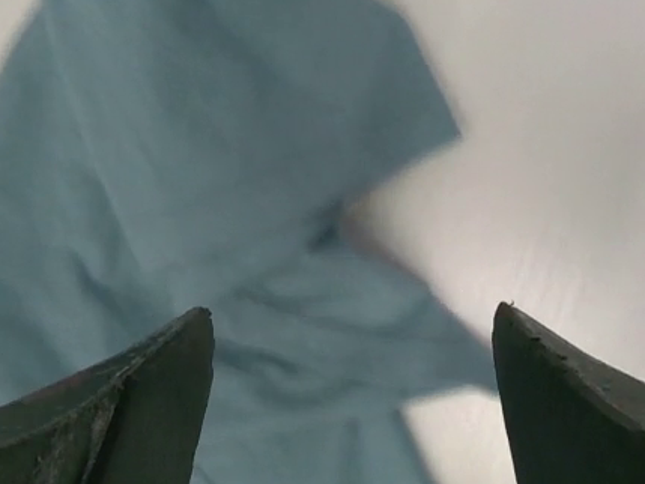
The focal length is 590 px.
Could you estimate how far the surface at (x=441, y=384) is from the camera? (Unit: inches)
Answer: Roughly 11.5 inches from the viewpoint.
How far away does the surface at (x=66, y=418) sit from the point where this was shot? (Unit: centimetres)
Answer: The surface at (x=66, y=418) sits about 8.1 centimetres away.
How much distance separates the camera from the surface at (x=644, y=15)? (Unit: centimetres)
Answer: About 25.4 centimetres from the camera.
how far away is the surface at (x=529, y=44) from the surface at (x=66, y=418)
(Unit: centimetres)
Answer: I get 25.1 centimetres.
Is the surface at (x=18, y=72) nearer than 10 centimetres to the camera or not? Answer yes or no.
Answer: No
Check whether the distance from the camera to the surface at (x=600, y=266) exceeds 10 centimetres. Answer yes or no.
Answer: Yes
